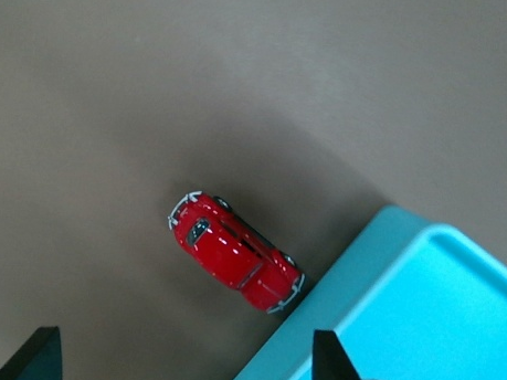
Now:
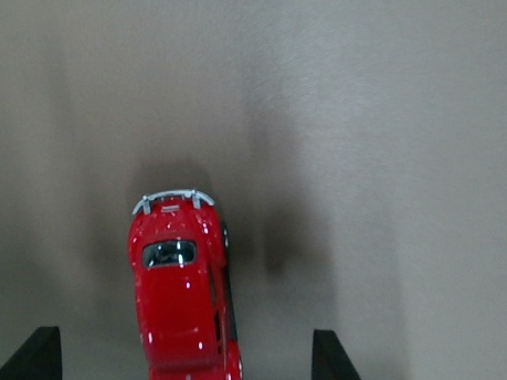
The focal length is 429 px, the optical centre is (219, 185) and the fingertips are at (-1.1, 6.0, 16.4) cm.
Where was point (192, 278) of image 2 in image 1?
[217, 234]
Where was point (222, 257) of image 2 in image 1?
[226, 213]
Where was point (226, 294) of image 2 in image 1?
[246, 229]
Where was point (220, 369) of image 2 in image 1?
[272, 265]
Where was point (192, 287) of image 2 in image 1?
[220, 237]
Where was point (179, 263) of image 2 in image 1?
[208, 231]
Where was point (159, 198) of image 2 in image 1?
[175, 211]
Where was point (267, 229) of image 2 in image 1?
[240, 182]
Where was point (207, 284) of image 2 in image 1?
[226, 232]
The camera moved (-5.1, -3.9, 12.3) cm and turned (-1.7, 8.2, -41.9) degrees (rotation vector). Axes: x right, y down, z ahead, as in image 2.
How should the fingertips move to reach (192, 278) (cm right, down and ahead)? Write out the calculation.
Match in image 1: (217, 234)
Lens distortion: small
With the camera's turn undone = (217, 234) rotated by (1.7, -8.2, 41.9) degrees = (132, 187)
Parallax in y = 187 − 278 = -91 px
Pixels from centre = 187 − 185 = 2 px
Depth = (focal length × move down − pixels from centre × move ahead) ÷ parallax = (429 × (-3.9) − 2 × 12.3) ÷ (-91) = (-1673.1 − 24.6) ÷ (-91) = -1697.7 ÷ (-91) = 18.7 cm
Right of the camera = (x − centre x) × depth ÷ focal length = (192 − 219) × 18.7 ÷ 429 = -1.2 cm
Down from the camera = (y − centre y) × depth ÷ focal length = (278 − 185) × 18.7 ÷ 429 = 4.1 cm
From the fingertips = (right, down, depth) − fingertips = (-1.2, 4.1, 18.7) − (-1.1, 6.0, 16.4) = (-0.1, -1.9, 2.3) cm
Would the fingertips close on that exact spot? no
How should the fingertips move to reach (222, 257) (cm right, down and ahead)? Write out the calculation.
Match in image 1: (226, 213)
Lens distortion: small
With the camera's turn undone = (226, 213) rotated by (1.7, -8.2, 41.9) degrees = (153, 177)
Parallax in y = 177 − 257 = -80 px
Pixels from centre = 177 − 185 = -8 px
Depth = (focal length × move down − pixels from centre × move ahead) ÷ parallax = (429 × (-3.9) − (-8) × 12.3) ÷ (-80) = (-1673.1 − (-98.4)) ÷ (-80) = -1574.7 ÷ (-80) = 19.7 cm
Right of the camera = (x − centre x) × depth ÷ focal length = (222 − 219) × 19.7 ÷ 429 = 0.1 cm
Down from the camera = (y − centre y) × depth ÷ focal length = (257 − 185) × 19.7 ÷ 429 = 3.3 cm
From the fingertips = (right, down, depth) − fingertips = (0.1, 3.3, 19.7) − (-1.1, 6.0, 16.4) = (1.2, -2.7, 3.3) cm
Would the fingertips close on that exact spot? no
